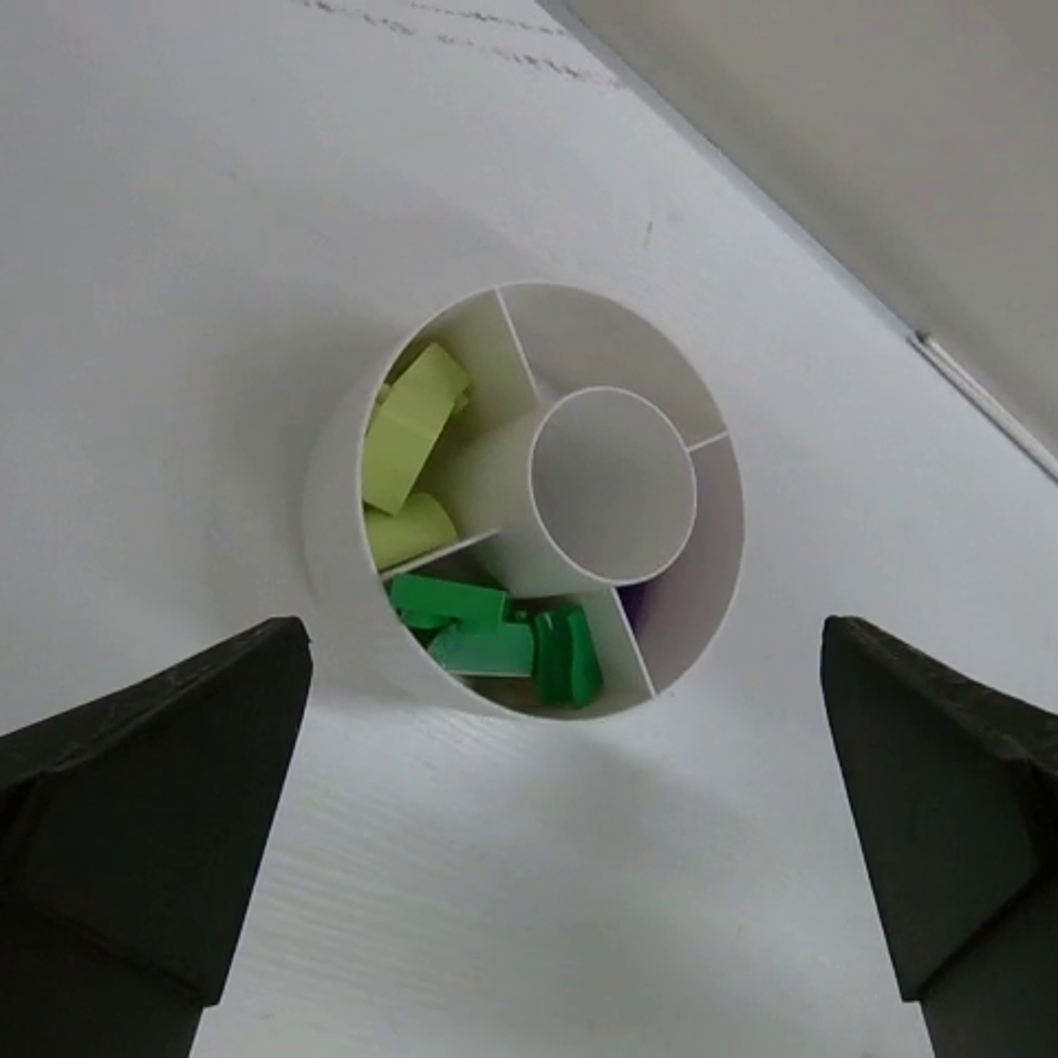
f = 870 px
> Let me know whether the round white divided dish at (583, 472) exceeds 8 cm in width.
yes
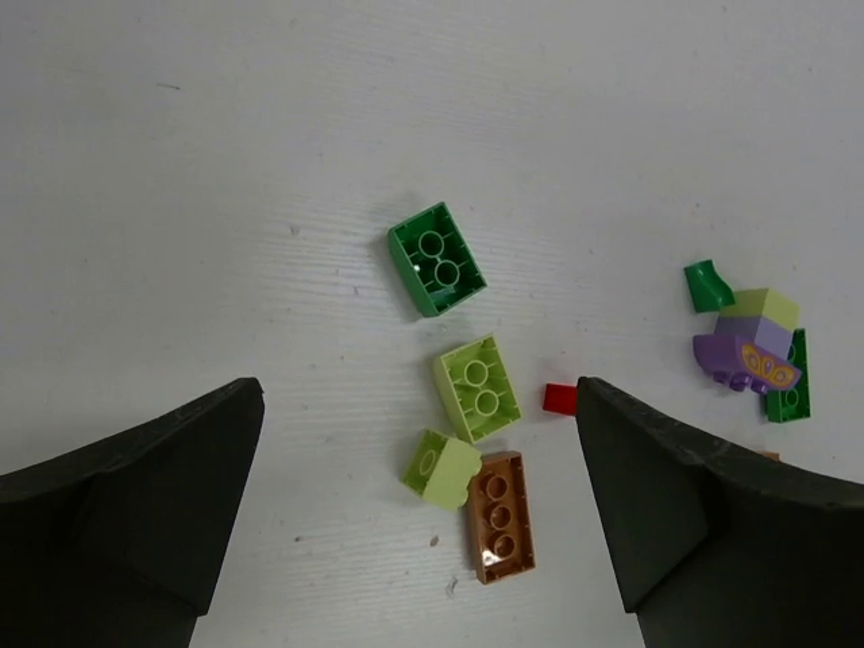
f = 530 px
> Let me know whether the green brick at (429, 253) exceeds 7 cm in width.
no
